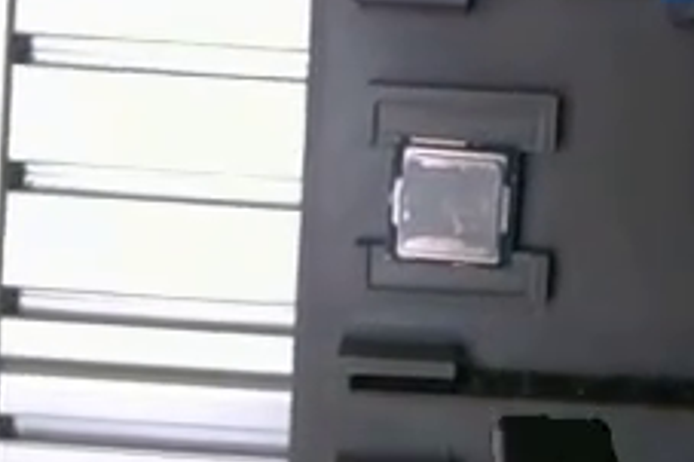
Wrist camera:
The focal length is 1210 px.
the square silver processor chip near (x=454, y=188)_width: 3cm
